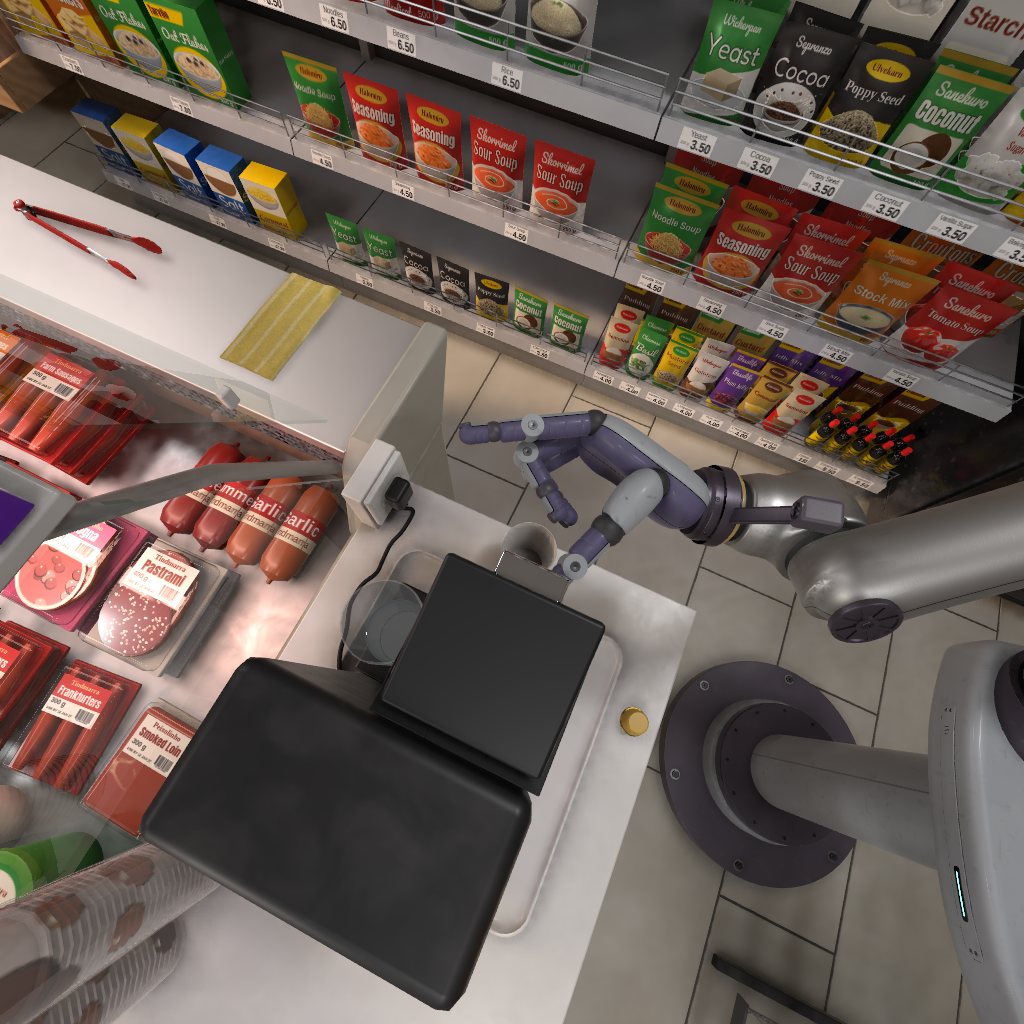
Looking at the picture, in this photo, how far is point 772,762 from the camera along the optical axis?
1.143m

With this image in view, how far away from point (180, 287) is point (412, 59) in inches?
46.39

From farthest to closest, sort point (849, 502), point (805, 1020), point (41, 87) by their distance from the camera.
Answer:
point (41, 87), point (805, 1020), point (849, 502)

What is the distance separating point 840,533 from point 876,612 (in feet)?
0.191

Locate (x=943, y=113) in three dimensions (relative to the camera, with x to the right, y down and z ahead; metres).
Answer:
(0.694, -0.641, 0.796)

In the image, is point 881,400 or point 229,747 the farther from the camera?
point 881,400

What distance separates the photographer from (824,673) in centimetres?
145.1

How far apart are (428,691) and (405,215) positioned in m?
1.916

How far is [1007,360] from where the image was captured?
119.7cm

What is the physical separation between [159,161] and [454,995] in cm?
234.3

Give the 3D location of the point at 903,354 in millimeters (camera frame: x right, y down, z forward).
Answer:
(925, -372, 1169)

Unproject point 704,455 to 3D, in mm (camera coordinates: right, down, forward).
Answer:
(656, -192, 1686)

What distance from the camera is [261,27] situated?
60.28 inches

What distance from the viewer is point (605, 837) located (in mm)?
602

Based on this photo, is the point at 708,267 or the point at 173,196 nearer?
the point at 708,267

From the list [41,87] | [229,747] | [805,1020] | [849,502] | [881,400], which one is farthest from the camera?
[41,87]

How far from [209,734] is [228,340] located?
0.694 meters

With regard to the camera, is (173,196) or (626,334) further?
(173,196)

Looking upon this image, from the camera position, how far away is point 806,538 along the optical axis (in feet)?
1.222

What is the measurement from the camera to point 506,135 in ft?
3.772

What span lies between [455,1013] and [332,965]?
14.5cm

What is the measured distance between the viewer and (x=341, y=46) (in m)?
1.515

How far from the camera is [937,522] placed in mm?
324
